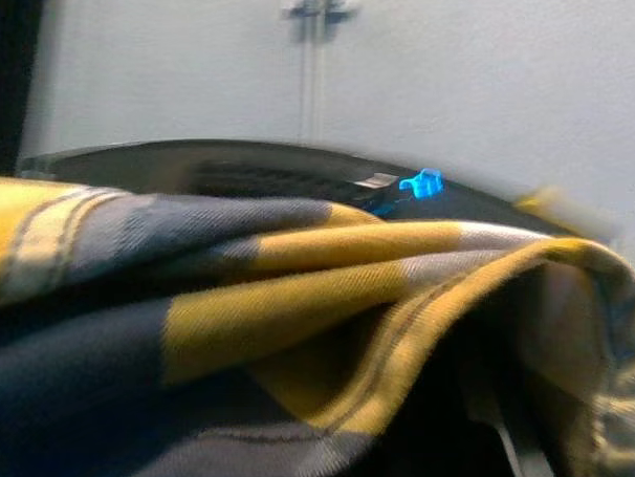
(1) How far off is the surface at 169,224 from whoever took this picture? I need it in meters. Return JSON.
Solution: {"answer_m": 0.058}
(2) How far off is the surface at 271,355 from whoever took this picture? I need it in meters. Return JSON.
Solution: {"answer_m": 0.062}
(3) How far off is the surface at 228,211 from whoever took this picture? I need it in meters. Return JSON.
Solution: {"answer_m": 0.062}
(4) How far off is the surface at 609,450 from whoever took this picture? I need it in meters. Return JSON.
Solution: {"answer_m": 0.062}
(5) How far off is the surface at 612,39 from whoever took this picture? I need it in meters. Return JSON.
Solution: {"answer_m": 0.438}
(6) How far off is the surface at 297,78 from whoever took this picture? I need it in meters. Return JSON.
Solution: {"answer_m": 0.504}
